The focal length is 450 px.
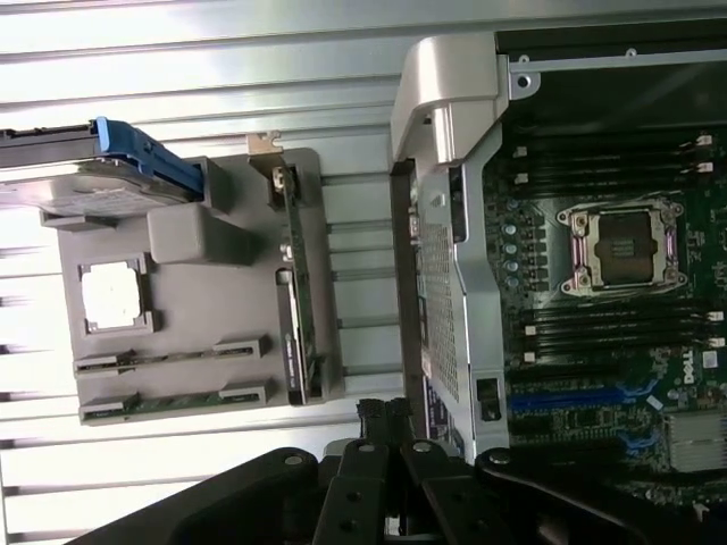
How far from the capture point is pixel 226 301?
1.185 feet

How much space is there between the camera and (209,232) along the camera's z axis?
23.6 centimetres

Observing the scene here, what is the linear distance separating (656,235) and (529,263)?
0.333 ft

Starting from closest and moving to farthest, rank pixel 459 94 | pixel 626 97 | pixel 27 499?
pixel 459 94 < pixel 626 97 < pixel 27 499

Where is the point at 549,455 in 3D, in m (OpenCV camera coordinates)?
(0.150, 0.143, 0.356)

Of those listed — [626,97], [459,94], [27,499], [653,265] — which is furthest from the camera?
[27,499]

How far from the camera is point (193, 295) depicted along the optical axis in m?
0.36

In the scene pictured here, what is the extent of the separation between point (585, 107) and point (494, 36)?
4.62 inches

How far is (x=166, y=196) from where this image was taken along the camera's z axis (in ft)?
0.97

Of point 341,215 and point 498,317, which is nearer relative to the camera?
point 498,317

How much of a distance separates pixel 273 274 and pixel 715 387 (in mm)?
369

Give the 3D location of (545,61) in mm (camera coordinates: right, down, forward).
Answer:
(84, -99, 203)

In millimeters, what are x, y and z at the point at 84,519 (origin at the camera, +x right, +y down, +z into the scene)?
(-235, 204, 374)

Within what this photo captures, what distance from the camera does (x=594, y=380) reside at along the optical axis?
355 millimetres

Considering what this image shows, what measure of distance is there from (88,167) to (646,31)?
274 mm

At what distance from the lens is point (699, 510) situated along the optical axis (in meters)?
0.36

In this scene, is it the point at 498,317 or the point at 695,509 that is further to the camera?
the point at 695,509

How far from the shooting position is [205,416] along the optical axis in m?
0.37

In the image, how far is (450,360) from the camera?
247mm

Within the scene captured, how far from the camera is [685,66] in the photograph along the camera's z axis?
220 millimetres

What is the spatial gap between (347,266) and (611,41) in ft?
0.76

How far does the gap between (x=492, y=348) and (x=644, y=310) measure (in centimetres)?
22.4

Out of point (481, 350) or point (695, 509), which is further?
point (695, 509)
